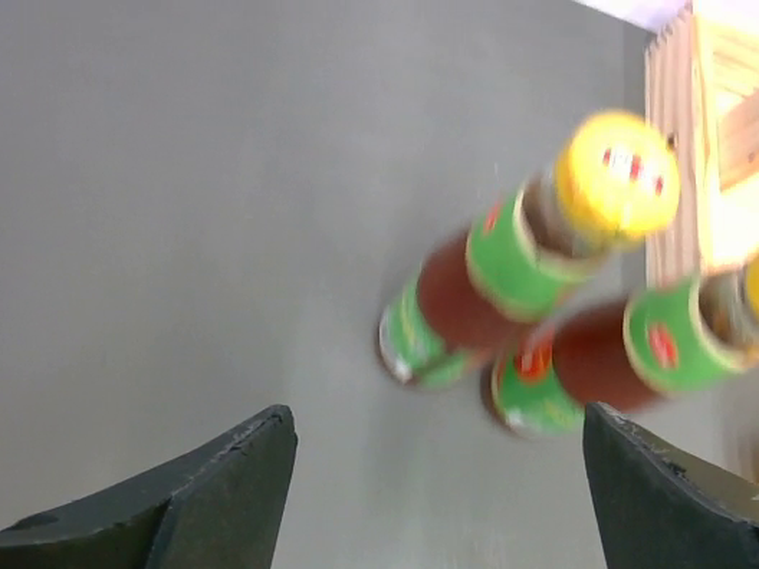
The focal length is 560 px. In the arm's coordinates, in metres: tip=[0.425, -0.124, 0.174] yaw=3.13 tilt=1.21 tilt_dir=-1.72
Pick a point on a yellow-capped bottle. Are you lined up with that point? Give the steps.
Yellow-capped bottle: at (500, 276)
Going straight down, the gripper lands at: (340, 472)
Gap right in the image ≈ 0.027 m
Gap up in the image ≈ 0.051 m
Image right, in the arm's axes = (cos(yaw), sin(yaw)) = (cos(3.13), sin(3.13)) = (-1.000, 0.012)
Image up, in the arm's axes = (-sin(yaw), cos(yaw)) = (-0.012, -1.000)
Move = gap right * image right + gap up * image up = 0.027 * (-1.000, 0.012) + 0.051 * (-0.012, -1.000) = (-0.028, -0.051) m
Target = tip + move = (0.425, -0.124) + (-0.028, -0.051) = (0.397, -0.175) m
Length of the move = sqrt((-0.028)^2 + (-0.051)^2) = 0.058 m
Lined up (within 0.02 m)? 0.058 >= 0.02, so no
